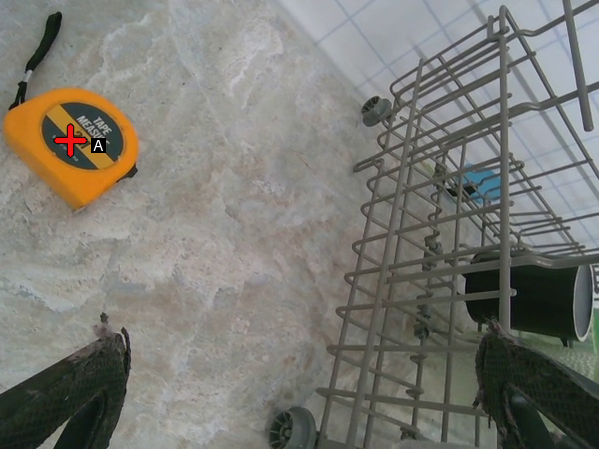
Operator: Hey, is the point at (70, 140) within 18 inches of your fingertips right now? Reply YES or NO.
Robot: YES.
